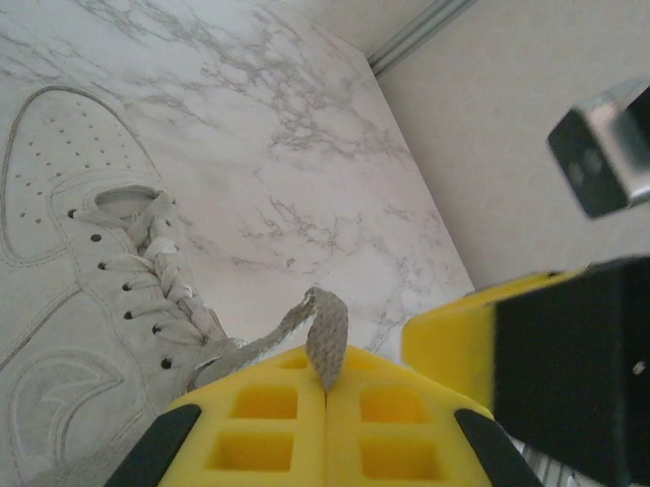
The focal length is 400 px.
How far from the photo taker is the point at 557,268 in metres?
0.64

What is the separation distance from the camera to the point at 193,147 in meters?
0.31

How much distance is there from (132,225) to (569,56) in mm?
700

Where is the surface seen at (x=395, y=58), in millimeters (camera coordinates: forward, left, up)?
(766, -139, 356)

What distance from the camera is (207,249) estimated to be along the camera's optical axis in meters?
0.28

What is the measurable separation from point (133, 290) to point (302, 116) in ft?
1.19

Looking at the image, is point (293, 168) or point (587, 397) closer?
point (587, 397)

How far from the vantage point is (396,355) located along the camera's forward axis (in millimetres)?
404

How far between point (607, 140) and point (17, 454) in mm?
217

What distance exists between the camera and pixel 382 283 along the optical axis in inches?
17.40

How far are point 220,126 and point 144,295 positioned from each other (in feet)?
0.78

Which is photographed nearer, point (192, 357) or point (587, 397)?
point (587, 397)

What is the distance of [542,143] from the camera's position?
63.8cm

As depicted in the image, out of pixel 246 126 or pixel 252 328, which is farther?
pixel 246 126

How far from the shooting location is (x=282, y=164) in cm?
39.7

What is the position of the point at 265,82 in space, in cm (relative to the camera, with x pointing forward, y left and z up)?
(43.9, 6.4, 17.6)

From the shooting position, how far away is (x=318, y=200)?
0.42m

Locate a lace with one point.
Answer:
(324, 340)
